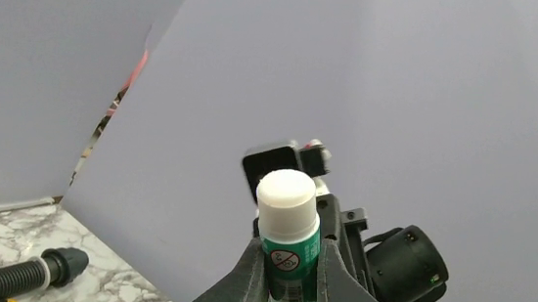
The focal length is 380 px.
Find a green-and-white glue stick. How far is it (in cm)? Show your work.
Pixel: (289, 222)
Endpoints: (266, 260), (317, 257)
Apparent span = √((317 - 266)² + (260 - 257)²) = 51 px
Actual span ≈ 1.6 cm
Distance = focal length · actual span / apparent span = 380 · 1.6 / 51 = 11.9 cm
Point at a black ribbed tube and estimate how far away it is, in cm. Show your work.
Pixel: (18, 279)
Endpoints: (15, 264), (22, 292)
Apparent span = √((22 - 15)² + (292 - 264)²) = 29 px
Actual span ≈ 4.5 cm
Distance = focal length · actual span / apparent span = 380 · 4.5 / 29 = 59.0 cm
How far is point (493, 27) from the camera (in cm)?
68.1
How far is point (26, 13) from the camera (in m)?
0.560
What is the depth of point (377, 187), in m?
0.760
